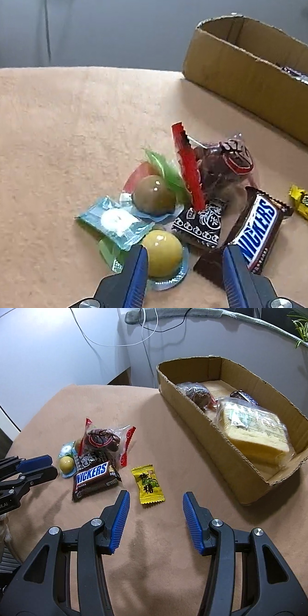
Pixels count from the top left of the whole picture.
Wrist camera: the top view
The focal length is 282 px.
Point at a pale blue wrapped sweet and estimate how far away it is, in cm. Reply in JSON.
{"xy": [113, 221], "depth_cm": 15.5}
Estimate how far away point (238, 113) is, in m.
0.282
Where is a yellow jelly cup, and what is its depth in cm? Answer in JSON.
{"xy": [162, 254], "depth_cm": 14.3}
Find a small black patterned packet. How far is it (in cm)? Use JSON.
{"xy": [203, 222], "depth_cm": 16.8}
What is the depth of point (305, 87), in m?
0.231
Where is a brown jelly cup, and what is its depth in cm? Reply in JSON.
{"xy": [152, 193], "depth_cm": 16.9}
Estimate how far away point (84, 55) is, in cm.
63.2
